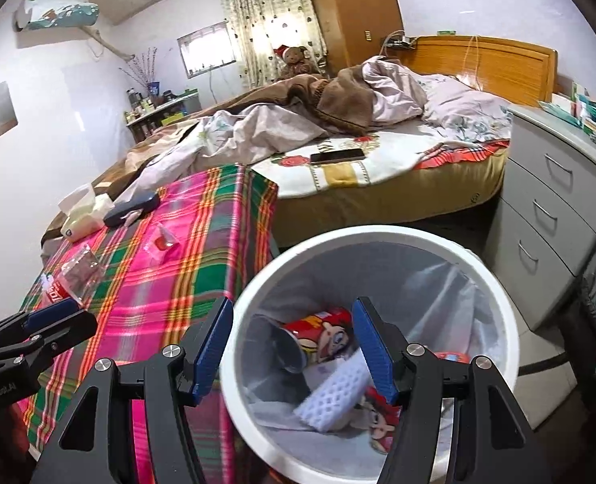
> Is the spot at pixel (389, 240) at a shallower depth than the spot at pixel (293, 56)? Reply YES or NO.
YES
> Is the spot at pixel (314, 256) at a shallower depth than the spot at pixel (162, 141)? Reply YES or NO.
YES
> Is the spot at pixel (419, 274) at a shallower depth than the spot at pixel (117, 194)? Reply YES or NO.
YES
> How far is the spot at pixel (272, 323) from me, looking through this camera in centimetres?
approx. 23.4 cm
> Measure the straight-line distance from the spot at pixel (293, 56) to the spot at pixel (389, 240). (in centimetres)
approx. 251.6 cm
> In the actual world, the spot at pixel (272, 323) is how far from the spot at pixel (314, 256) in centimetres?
approx. 8.0 cm
